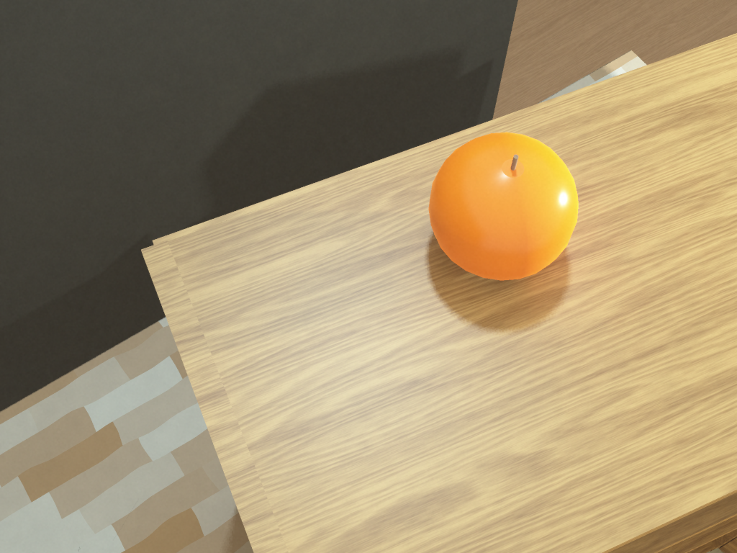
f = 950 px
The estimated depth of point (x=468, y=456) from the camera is 47.8 centimeters.
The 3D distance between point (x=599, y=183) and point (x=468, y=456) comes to 18.5 centimeters.
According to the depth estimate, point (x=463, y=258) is 48.9 centimeters from the camera.
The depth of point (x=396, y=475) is 47.3 centimeters.
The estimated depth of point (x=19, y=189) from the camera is 112.7 centimeters.
